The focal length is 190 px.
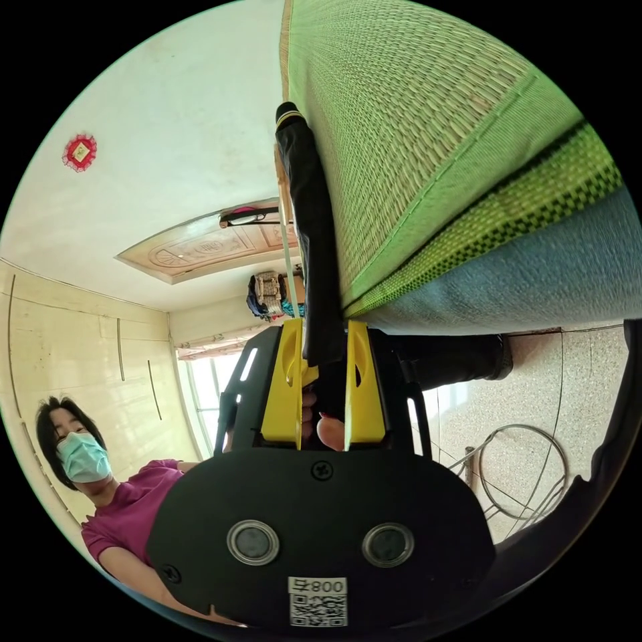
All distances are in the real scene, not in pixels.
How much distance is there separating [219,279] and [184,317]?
1343 mm

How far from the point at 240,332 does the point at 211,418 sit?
73.63 inches

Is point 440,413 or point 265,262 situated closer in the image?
point 440,413

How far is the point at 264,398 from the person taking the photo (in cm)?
7.1

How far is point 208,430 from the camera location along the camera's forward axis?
9.601 feet

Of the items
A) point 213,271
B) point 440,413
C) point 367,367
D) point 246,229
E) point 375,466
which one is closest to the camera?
point 375,466

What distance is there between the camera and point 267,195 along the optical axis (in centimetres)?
104.3

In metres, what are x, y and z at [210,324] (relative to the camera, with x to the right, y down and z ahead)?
(-1.831, -0.027, 2.819)

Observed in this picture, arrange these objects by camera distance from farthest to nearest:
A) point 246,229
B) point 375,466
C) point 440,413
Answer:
point 246,229, point 440,413, point 375,466

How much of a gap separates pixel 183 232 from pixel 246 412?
1.68 meters

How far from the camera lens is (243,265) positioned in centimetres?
193.7

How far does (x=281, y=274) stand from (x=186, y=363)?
244.6 centimetres

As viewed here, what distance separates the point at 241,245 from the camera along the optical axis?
64.37 inches

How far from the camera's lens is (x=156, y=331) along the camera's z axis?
2356mm

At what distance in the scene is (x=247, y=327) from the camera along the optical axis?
9.328ft

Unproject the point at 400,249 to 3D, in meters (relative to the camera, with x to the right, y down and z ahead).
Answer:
(0.032, -0.030, 0.066)

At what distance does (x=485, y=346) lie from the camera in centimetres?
33.5

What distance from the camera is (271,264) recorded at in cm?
207.3

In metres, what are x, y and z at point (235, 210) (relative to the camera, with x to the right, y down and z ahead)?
(-0.598, -0.820, 1.094)

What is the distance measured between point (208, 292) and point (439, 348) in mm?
2884

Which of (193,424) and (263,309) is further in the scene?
(193,424)

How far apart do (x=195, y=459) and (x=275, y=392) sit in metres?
4.16

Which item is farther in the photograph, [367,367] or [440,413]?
[440,413]
